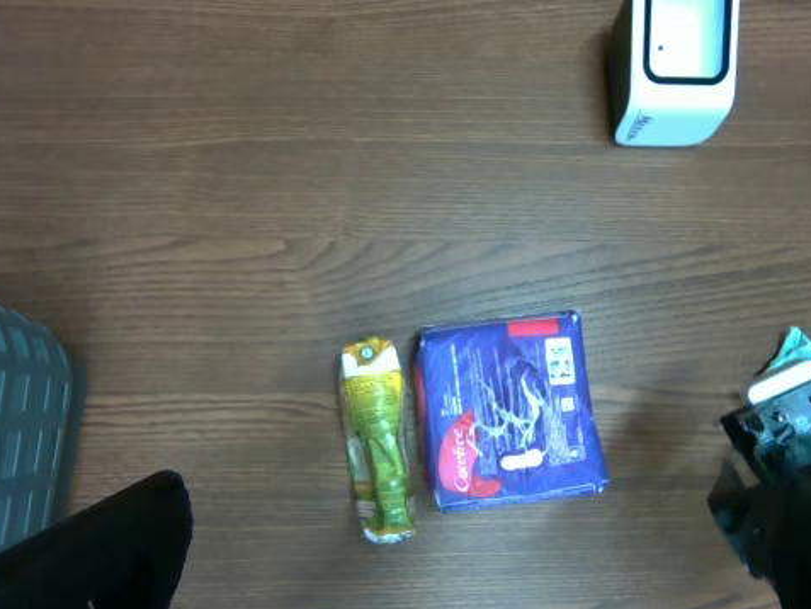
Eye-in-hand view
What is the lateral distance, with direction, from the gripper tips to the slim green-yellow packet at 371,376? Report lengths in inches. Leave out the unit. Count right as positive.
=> -2.7
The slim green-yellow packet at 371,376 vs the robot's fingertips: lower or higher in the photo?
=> Higher
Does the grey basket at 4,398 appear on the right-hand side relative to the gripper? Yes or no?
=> No
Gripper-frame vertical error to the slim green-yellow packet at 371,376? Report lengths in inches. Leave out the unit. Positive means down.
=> 5.4
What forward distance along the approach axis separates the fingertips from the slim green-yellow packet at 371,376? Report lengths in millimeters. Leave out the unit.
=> 248
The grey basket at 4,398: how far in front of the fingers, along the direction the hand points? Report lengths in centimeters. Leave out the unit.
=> 18.7
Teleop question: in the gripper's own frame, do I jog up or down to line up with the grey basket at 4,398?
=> down
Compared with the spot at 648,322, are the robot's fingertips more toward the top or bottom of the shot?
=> Bottom
